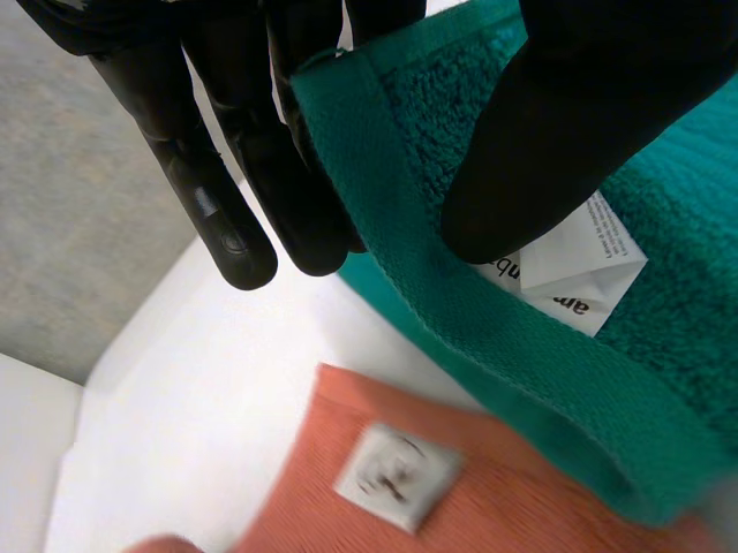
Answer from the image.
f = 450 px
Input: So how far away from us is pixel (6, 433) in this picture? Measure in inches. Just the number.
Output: 18
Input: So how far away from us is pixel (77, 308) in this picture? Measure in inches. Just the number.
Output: 24
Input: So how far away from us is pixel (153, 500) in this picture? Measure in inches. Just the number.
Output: 12
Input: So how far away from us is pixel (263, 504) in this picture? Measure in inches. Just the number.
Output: 9
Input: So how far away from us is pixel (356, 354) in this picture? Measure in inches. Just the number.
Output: 10
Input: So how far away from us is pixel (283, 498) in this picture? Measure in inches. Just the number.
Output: 8
